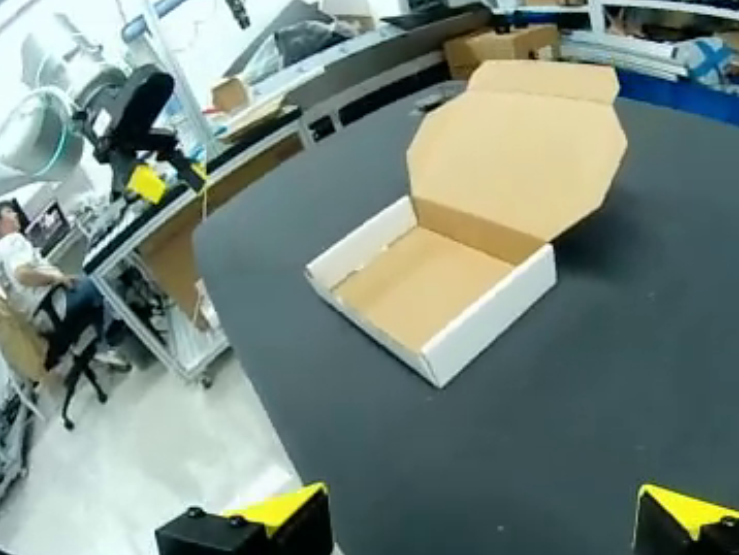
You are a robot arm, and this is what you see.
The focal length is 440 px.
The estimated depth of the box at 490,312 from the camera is 317 millimeters.
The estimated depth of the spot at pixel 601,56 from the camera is 2227 millimeters.
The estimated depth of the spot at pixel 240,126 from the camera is 1498 millimeters.
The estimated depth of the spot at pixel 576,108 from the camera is 342 millimeters.
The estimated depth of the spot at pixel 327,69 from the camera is 1965 millimeters.
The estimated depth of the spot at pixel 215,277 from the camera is 631 millimeters.
